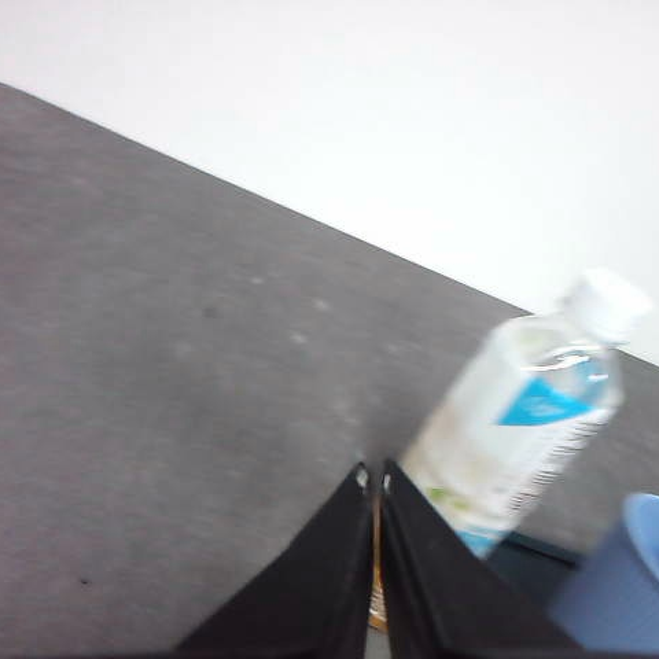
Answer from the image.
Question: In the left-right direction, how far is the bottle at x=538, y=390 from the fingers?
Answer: 0.066 m to the right

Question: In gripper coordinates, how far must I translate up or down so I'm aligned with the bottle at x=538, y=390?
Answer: 0.042 m down

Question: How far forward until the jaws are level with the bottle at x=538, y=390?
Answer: 0.127 m

